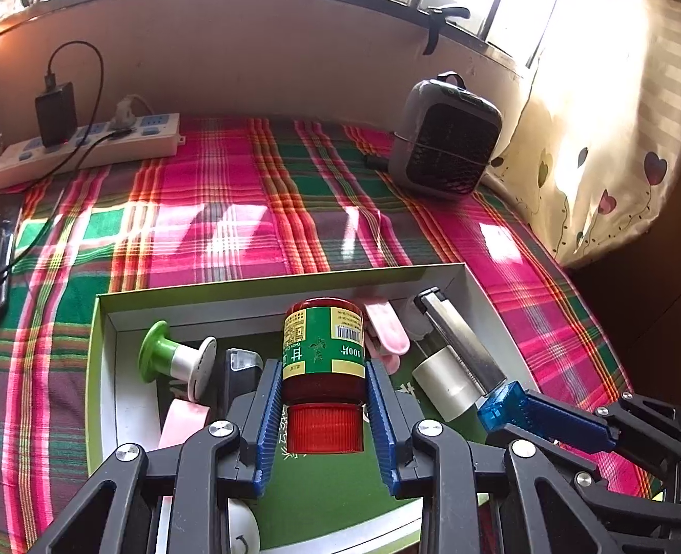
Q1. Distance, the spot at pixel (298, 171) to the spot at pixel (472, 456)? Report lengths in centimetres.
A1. 31.2 centimetres.

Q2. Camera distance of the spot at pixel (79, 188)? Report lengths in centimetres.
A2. 22.4 centimetres.

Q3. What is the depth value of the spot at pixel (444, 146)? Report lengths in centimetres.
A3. 31.1 centimetres.

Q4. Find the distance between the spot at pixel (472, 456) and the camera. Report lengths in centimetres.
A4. 7.0 centimetres.

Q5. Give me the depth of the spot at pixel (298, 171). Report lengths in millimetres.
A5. 325 millimetres.

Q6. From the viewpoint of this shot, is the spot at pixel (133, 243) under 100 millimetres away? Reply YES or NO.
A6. NO.

